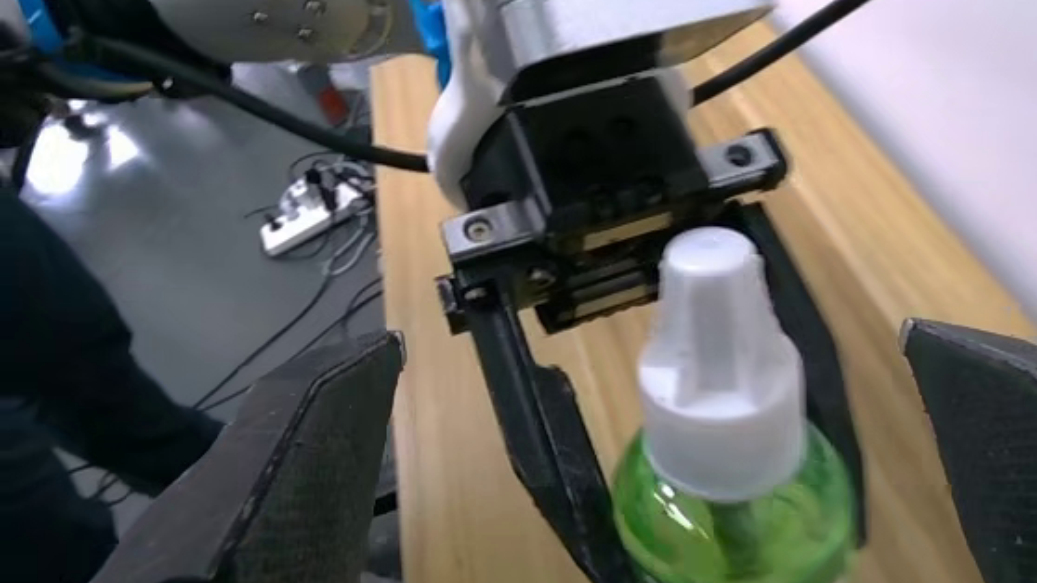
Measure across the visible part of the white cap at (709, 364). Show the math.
Real span ≈ 2.4 cm
Edges: (640, 364), (801, 364)
Span in the image = 801 - 640 = 161 px
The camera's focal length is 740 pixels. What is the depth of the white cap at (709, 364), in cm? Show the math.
Distance = focal length * real span / span in the image = 740 * 2.4 / 161 = 11.0 cm
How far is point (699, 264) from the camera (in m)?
0.099
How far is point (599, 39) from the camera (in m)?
0.101
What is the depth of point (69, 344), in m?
0.858
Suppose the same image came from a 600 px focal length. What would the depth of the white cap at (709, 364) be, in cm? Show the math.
Distance = focal length * real span / span in the image = 600 * 2.4 / 161 = 8.9 cm
